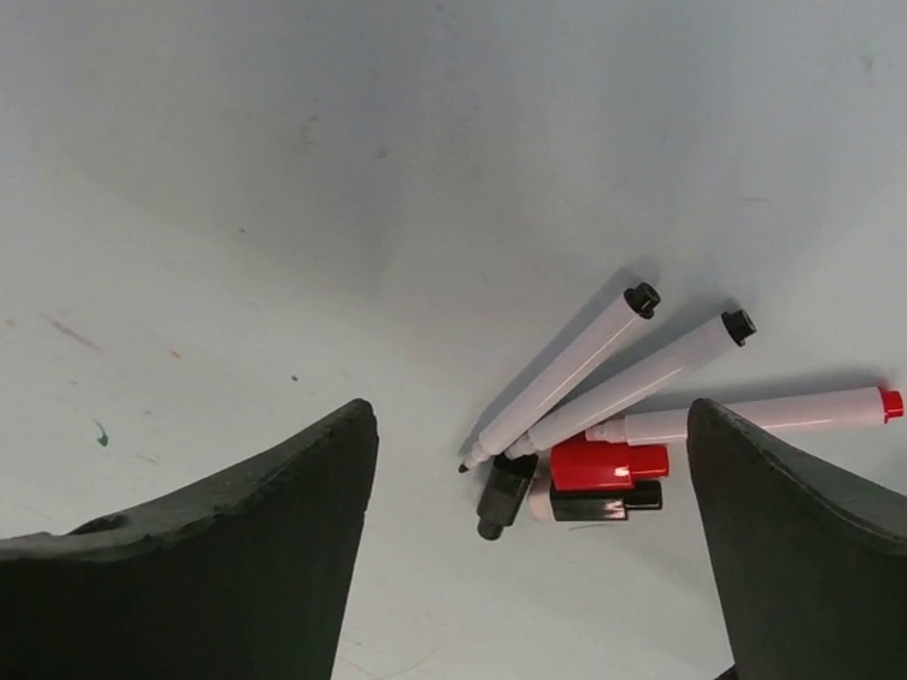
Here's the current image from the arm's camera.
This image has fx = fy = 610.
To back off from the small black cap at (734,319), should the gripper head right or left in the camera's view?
Left
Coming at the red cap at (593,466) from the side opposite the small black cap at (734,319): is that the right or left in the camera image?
Left
